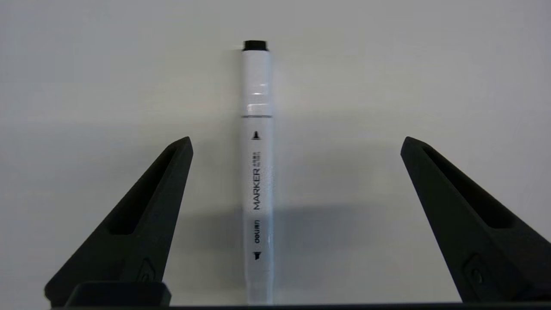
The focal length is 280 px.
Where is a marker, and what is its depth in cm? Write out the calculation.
Position in the image: (257, 114)
Edges: (242, 172), (272, 172)
Size in pixels = 272 - 242 = 30 px
Actual size ~ 1.5 cm
Depth = focal length * actual size / size in pixels = 280 * 1.5 / 30 = 14.0 cm
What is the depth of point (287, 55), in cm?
15.3
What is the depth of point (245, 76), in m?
0.140
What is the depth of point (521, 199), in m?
0.169
